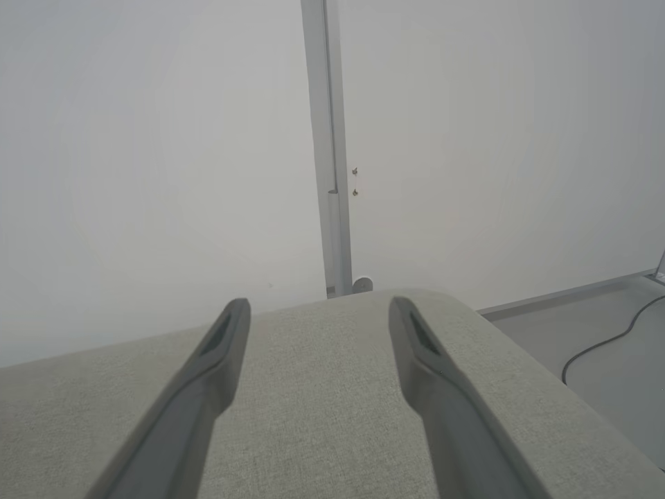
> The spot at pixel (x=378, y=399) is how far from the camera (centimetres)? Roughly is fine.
Around 31 centimetres
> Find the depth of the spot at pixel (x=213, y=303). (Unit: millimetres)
Around 577 millimetres
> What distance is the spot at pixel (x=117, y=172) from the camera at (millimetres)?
Around 464 millimetres
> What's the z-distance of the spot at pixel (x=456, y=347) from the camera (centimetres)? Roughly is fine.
Around 38 centimetres
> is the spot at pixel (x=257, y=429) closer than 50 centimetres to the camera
Yes
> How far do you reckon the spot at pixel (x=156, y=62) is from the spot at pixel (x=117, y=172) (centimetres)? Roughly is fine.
Around 16 centimetres
